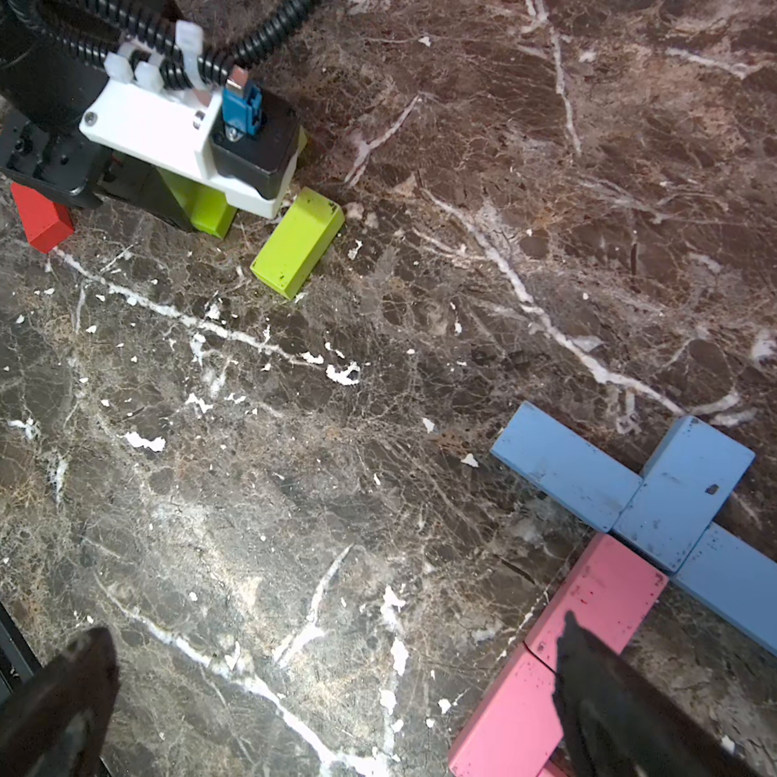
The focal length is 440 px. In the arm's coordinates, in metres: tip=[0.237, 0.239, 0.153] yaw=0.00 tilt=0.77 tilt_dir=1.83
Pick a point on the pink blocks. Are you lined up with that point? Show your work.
Pink blocks: pixel (597, 591)
Going straight down, the gripper lands at: (400, 580)
Gap right in the image ≈ 0.089 m
Gap up in the image ≈ 0.000 m
Image right, in the arm's axes = (cos(yaw), sin(yaw)) = (cos(0.00), sin(0.00)) = (1.000, 0.000)
Image up, in the arm's axes = (-sin(yaw), cos(yaw)) = (0.000, 1.000)
Move = gap right × image right + gap up × image up = 0.089 × (1.000, 0.000) + 0.000 × (0.000, 1.000) = (0.089, 0.000) m
Target = tip + move = (0.237, 0.239) + (0.089, 0.000) = (0.326, 0.239) m
Length of the move = √(0.089² + 0.000²) = 0.089 m
Lined up (within 0.02 m)? 0.089 ≥ 0.02, so no
